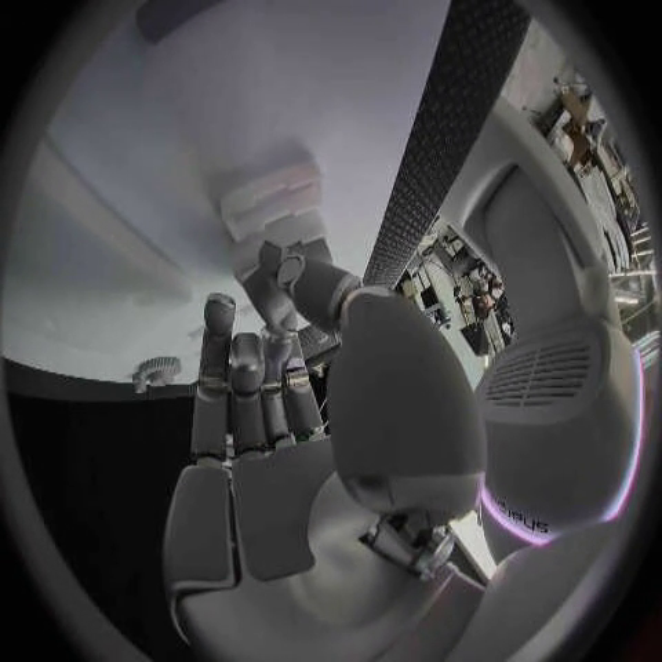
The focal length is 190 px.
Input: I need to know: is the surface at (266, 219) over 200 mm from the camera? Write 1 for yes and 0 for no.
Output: 0
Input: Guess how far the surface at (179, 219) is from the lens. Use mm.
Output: 76
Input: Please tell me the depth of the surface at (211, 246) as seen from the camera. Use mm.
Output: 104
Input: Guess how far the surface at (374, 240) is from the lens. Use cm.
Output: 19
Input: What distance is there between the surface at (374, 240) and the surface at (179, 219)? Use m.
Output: 0.17
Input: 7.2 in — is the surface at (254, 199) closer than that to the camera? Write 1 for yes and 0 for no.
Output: 1
